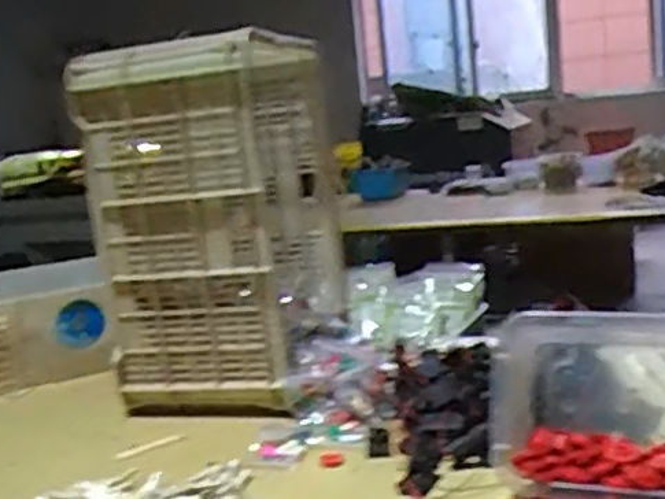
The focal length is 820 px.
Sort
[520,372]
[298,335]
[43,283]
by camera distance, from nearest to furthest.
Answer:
[520,372]
[298,335]
[43,283]

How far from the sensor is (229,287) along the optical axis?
115.1 cm

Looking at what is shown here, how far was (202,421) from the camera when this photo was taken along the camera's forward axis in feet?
3.751

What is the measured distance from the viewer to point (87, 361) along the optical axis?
1.331 meters

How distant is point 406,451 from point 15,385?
68.6 centimetres

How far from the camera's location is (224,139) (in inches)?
43.15

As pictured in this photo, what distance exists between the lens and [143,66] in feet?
3.520

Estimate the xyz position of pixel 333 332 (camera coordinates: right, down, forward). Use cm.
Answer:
(0.2, 12.9, 127.2)

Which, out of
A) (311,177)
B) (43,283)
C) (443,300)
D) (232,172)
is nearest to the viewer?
(232,172)

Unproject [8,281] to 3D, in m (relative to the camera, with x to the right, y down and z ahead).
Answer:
(-0.602, 0.060, 1.520)

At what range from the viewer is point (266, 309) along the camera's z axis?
1.087 meters

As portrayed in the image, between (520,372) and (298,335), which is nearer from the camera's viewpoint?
(520,372)

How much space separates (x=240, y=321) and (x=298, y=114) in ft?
1.387

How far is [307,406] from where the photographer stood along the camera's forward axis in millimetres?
1069

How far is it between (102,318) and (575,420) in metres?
0.829

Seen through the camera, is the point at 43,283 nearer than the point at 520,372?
No

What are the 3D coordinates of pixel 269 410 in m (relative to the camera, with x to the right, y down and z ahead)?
(-0.088, 0.224, 1.134)

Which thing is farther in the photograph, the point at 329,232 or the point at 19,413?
the point at 329,232

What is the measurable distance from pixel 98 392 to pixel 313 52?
2.071 ft

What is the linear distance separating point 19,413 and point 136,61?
0.530m

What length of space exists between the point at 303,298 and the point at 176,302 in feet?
0.987

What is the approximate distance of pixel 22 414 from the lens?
1.171 meters

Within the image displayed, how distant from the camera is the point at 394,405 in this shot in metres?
1.040
